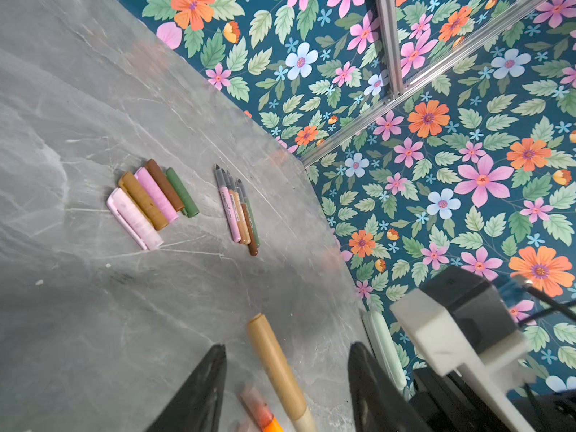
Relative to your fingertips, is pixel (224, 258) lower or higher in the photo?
higher
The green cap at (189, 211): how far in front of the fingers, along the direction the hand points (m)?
0.19m
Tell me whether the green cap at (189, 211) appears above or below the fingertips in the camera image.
above
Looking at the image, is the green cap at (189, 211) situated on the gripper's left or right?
left
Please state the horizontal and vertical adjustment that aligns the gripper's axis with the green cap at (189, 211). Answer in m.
0.11m left; 0.03m down
